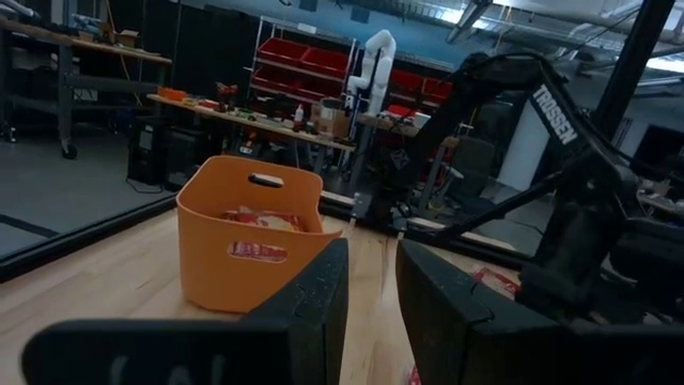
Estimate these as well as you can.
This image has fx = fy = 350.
Query: From where this photo was taken, how far away is the spot at (91, 102)?
A. 161.4 cm B. 351.7 cm
Result: B
Query: What depth would a depth sensor at the camera report for the spot at (485, 56)?
A. 28.3 cm B. 56.1 cm
Result: B
Query: How much more distant from the viewpoint is the spot at (96, 104) than the spot at (450, 114)?
A. 1272.6 cm B. 778.9 cm C. 476.7 cm D. 291.7 cm
Result: D
Query: How distant is the spot at (570, 259) from the spot at (91, 102)?
A. 261.4 cm B. 157.0 cm C. 435.2 cm D. 94.3 cm
Result: C
Query: distance camera the spot at (570, 259)
A. 82.6 cm B. 41.1 cm
Result: B
Query: Verify: the spot at (590, 337) has smaller depth from the camera than the spot at (308, 86).
A. Yes B. No
Result: A
